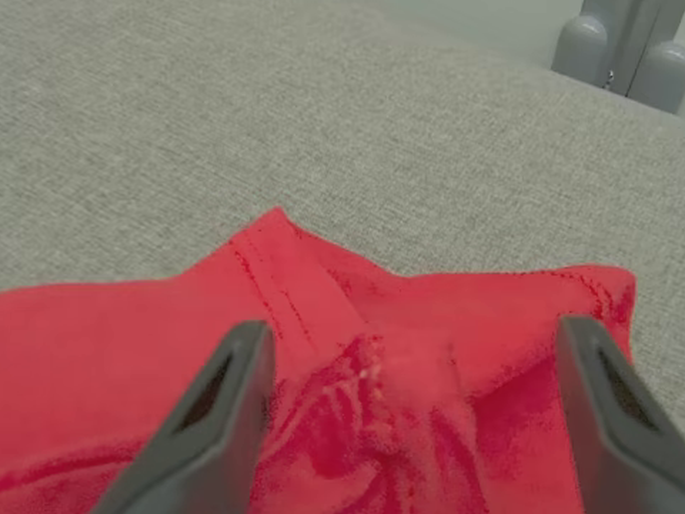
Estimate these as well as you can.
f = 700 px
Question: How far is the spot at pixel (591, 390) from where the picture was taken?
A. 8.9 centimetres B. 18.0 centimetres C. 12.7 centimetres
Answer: A

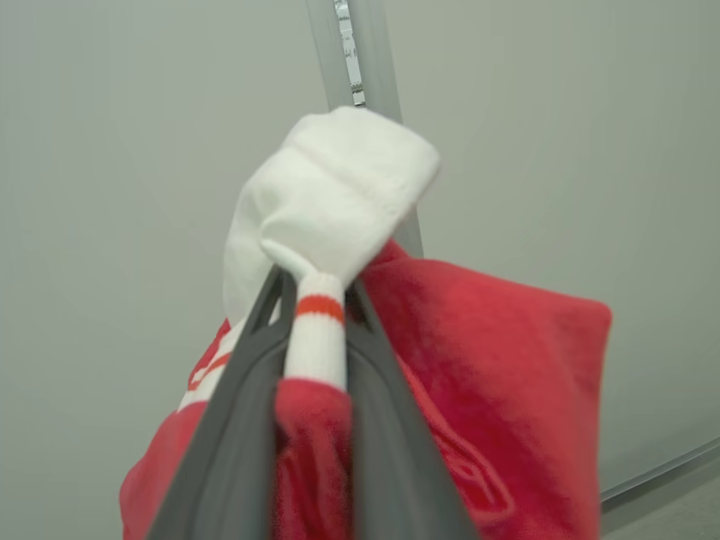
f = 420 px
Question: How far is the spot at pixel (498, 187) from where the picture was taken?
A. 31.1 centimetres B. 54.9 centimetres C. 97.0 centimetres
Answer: B

